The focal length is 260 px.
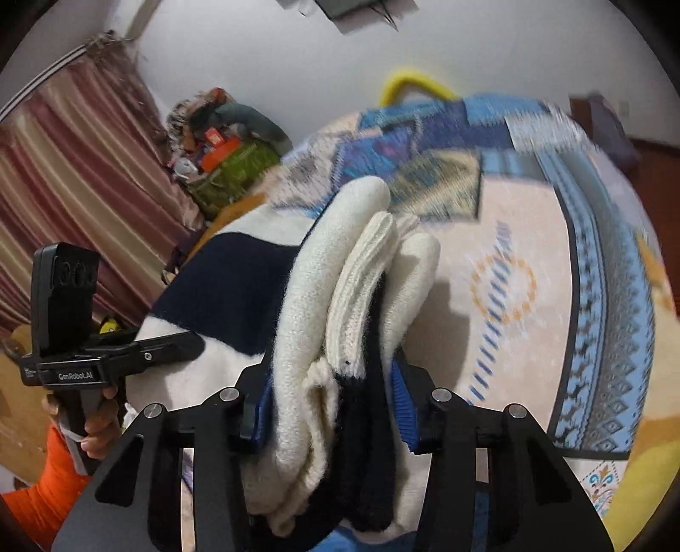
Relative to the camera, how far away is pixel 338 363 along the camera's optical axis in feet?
0.279

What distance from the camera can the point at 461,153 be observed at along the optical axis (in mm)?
300

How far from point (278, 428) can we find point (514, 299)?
18.4cm

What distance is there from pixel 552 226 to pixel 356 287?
0.207 metres

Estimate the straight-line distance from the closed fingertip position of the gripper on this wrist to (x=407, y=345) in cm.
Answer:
7.9

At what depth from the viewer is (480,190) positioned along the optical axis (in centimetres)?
23.8

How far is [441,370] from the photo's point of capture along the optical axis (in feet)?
0.533

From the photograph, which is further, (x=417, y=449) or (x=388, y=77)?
(x=388, y=77)

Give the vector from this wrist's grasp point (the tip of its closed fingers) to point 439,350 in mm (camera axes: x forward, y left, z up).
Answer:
(42, -75, -12)

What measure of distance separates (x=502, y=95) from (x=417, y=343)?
0.656 m

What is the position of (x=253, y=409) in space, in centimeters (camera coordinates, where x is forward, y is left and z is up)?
(6.9, 2.3, -3.8)

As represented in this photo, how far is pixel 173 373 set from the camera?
0.134 m

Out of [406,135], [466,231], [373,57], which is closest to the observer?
[466,231]

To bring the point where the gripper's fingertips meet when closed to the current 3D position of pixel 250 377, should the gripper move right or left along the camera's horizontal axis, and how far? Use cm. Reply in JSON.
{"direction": "left", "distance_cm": 2.9}

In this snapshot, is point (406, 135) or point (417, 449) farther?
point (406, 135)

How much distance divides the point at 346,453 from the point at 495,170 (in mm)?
320

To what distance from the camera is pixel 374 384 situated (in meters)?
0.088

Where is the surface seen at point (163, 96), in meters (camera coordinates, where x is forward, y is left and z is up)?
(1.389, 1.358, 1.507)

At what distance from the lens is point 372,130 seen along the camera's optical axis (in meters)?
0.580

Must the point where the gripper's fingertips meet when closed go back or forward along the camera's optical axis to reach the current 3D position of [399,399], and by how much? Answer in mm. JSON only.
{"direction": "back", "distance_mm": 48}

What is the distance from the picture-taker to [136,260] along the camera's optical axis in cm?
132.7

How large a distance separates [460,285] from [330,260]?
0.140m

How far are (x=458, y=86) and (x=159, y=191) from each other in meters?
1.967

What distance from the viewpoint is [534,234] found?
174 mm

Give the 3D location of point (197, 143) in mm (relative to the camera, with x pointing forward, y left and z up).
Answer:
(1472, 935, 966)

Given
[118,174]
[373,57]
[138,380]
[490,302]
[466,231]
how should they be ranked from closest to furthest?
[138,380] → [490,302] → [466,231] → [373,57] → [118,174]

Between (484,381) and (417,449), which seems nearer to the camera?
(417,449)
